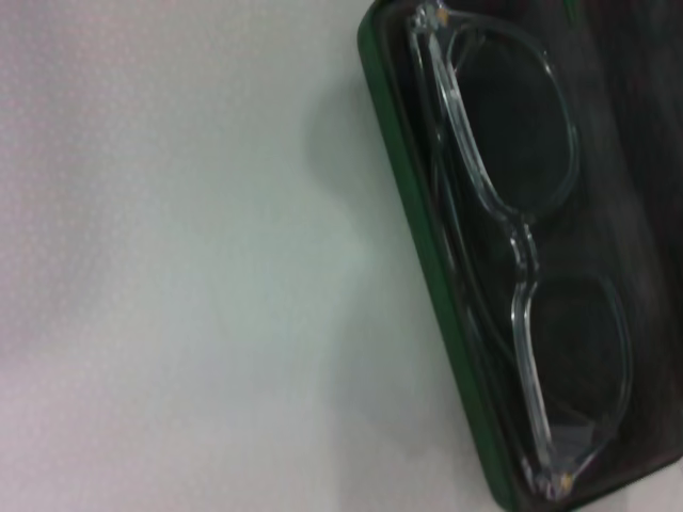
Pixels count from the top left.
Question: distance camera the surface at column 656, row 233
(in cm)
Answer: Approximately 20.1 centimeters.

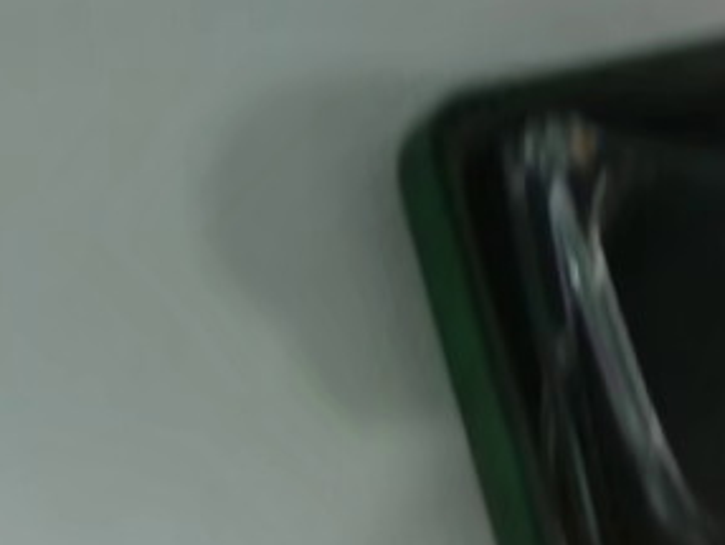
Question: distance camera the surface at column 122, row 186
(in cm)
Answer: Approximately 22.3 centimeters.

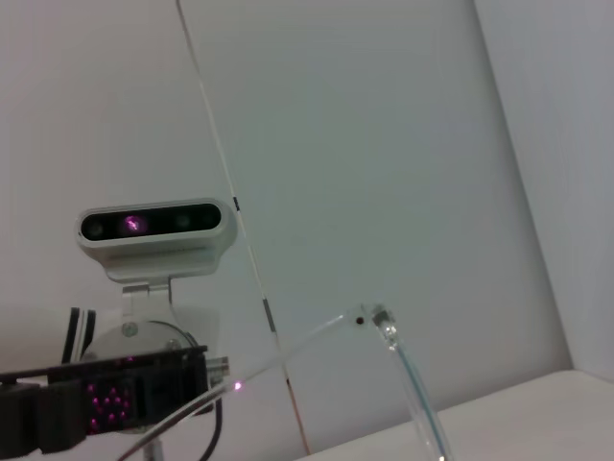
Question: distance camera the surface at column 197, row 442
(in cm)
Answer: Approximately 72.1 centimeters.

